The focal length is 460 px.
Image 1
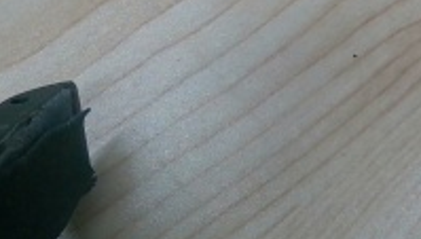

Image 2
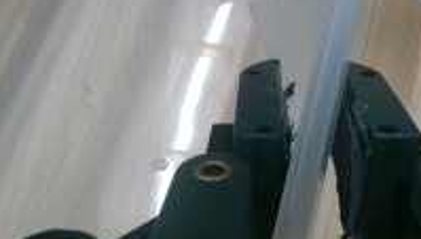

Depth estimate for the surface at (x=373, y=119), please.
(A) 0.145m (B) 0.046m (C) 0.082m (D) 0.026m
C
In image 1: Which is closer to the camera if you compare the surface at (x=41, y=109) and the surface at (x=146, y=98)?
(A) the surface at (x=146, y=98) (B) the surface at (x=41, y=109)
B
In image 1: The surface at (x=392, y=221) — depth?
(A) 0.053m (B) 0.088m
B
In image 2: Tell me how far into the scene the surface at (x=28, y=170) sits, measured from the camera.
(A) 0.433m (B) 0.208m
B
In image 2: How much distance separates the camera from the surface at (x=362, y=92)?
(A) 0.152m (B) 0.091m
B
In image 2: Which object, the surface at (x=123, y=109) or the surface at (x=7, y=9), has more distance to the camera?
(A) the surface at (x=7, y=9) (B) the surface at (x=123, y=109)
A
